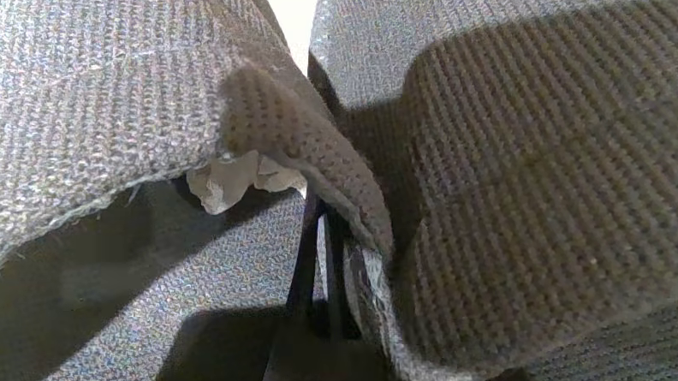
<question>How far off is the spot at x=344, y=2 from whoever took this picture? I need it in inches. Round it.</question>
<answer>5 in</answer>
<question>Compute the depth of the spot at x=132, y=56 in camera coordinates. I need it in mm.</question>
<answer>76 mm</answer>
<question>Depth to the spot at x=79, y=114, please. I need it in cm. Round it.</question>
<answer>7 cm</answer>
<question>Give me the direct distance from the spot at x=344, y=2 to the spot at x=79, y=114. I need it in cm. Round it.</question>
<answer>8 cm</answer>
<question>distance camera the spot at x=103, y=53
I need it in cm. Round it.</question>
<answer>8 cm</answer>
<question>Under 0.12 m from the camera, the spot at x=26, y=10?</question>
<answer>Yes</answer>
